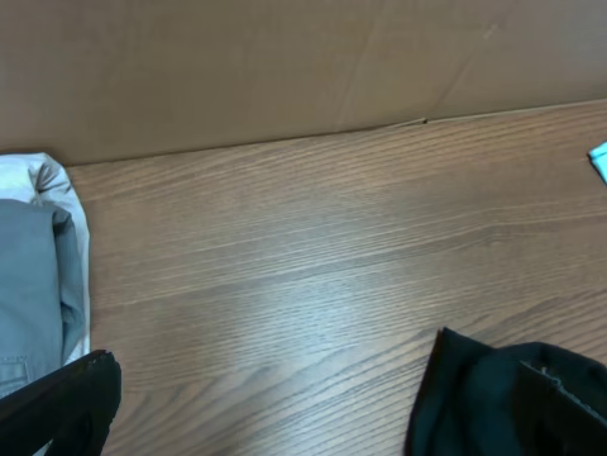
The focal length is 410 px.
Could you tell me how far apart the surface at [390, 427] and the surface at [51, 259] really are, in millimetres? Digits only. 352
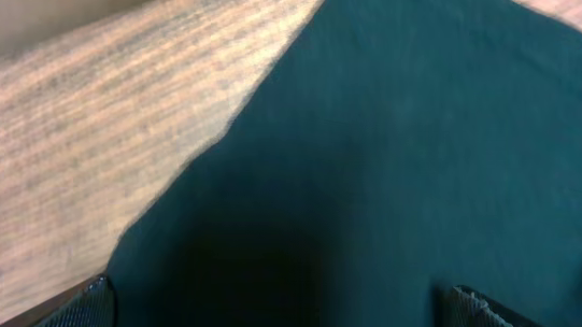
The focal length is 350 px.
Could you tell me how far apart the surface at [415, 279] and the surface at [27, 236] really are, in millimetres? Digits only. 134
